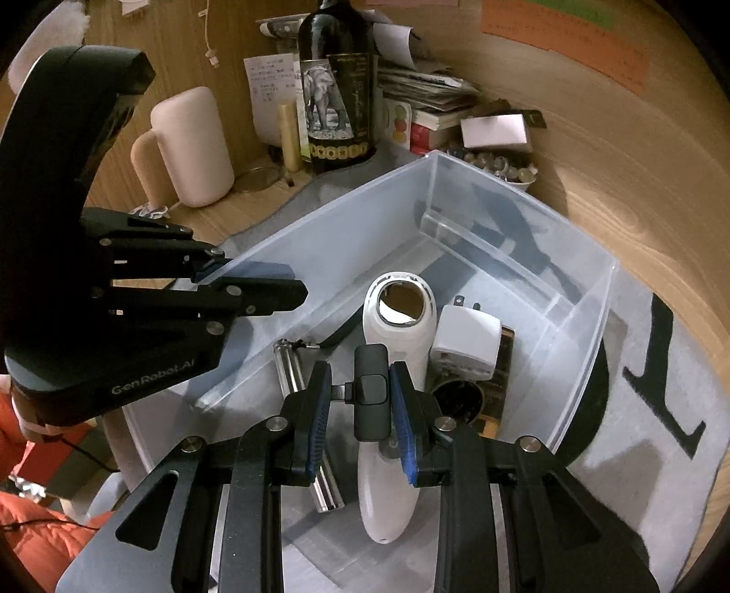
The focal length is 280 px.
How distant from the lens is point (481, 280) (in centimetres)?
21.2

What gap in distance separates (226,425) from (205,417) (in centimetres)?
1.7

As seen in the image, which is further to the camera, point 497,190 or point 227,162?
point 227,162

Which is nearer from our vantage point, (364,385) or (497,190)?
(364,385)

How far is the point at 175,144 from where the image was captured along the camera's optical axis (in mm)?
231

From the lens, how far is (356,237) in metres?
0.19

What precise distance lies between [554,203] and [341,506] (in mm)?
390

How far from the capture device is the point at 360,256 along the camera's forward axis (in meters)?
0.20

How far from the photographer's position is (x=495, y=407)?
0.456ft

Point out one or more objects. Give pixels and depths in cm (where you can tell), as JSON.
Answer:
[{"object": "small black dongle-like gadget", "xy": [372, 392], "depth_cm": 11.7}, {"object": "metal cylinder", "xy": [292, 370], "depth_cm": 15.4}, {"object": "clear plastic bin", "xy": [524, 214]}, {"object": "dark flat package", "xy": [497, 378], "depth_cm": 14.8}]

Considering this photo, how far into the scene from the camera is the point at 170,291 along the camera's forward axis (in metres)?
0.09

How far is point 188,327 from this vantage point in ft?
0.28

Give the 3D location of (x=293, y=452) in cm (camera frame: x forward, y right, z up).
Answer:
(6.8, -1.8, -4.1)

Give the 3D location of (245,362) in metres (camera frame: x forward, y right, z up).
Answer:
(0.176, -0.075, -0.040)

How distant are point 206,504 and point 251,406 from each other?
112 mm

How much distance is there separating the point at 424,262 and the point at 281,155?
11.64 inches

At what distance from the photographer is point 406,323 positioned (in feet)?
0.48

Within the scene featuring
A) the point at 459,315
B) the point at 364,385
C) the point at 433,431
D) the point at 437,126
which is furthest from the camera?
the point at 437,126
